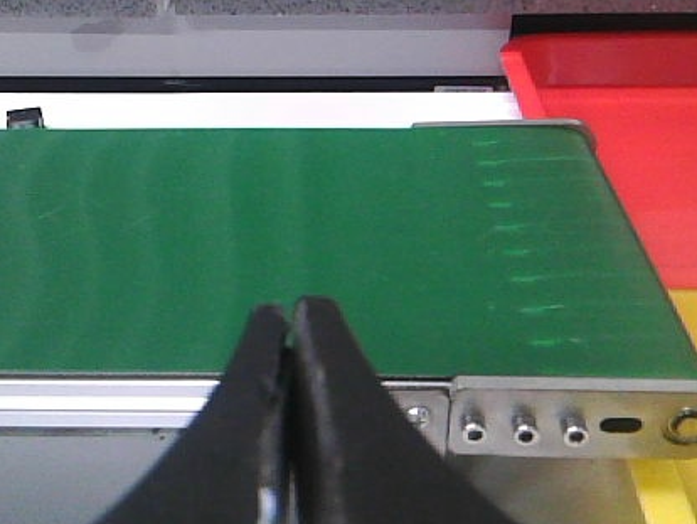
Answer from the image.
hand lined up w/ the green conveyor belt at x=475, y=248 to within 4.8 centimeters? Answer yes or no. no
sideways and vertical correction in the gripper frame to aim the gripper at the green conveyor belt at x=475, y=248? 0.062 meters right / 0.068 meters down
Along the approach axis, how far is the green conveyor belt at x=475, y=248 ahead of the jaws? 0.165 meters
